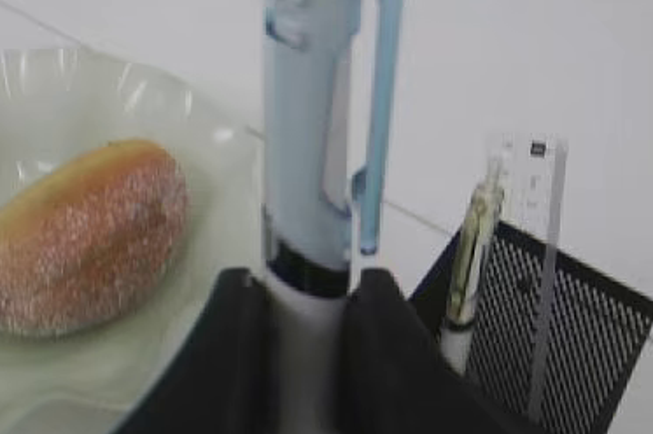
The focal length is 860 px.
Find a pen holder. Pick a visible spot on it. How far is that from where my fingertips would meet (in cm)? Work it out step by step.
Where the fingertips would meet: at (299, 293), depth ≈ 12.1 cm
Pen holder: at (603, 321), depth ≈ 30.9 cm
Forward = object depth - fingertip depth = 30.9 - 12.1 = 18.8 cm
Right of the fingertips ≈ 10.7 cm
Down from the fingertips ≈ 4.9 cm
Distance = √(forward² + right² + down²) = √(18.8² + 10.7² + 4.9²) = 22.2 cm
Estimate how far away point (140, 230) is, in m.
0.379
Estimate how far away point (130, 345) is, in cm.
38.5
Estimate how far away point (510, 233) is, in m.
0.318
